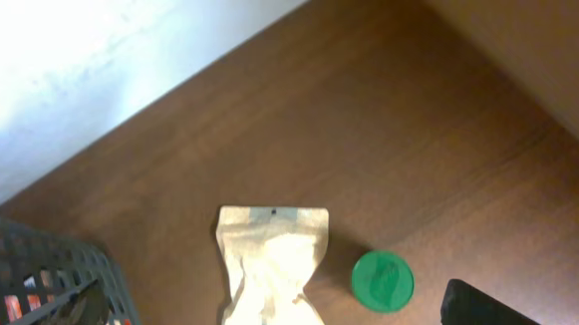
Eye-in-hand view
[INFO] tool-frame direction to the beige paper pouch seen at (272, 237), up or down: down
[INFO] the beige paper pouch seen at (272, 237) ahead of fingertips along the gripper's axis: 288 mm
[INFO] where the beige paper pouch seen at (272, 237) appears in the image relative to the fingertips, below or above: above
